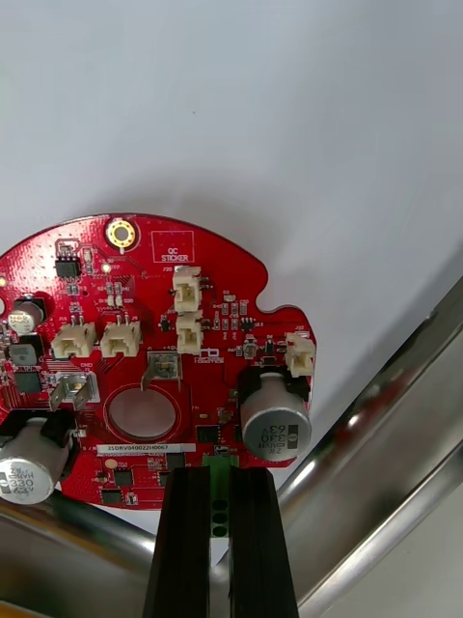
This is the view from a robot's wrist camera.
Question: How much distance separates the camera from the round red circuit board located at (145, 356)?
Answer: 10.6 centimeters

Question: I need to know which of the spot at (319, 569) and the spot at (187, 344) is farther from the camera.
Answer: the spot at (319, 569)

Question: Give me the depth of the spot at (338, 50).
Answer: 9.7 centimeters

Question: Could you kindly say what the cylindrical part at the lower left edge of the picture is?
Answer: A capacitor

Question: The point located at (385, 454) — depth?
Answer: 11.9 centimeters

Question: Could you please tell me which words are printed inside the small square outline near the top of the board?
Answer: QC STICKER

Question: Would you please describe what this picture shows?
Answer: A red circuit board with capacitors and pale connectors lies on a light surface, with a dark gripper at the bottom and shiny metal bars beside it.

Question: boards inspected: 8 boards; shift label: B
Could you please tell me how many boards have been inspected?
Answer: 8 boards have been inspected.

